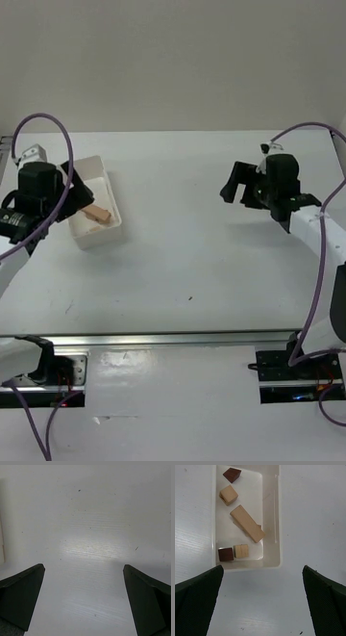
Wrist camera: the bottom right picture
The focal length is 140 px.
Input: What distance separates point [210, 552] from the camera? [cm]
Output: ~33.6 cm
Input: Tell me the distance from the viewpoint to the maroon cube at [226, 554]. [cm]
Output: ~32.8 cm
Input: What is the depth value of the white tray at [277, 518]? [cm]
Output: ~30.4 cm
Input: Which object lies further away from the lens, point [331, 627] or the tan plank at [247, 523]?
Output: the tan plank at [247, 523]
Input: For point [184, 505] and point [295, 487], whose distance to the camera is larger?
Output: point [295, 487]
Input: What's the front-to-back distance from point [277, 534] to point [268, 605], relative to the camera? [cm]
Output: ~8.3 cm
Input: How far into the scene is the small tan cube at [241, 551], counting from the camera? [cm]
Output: ~32.6 cm
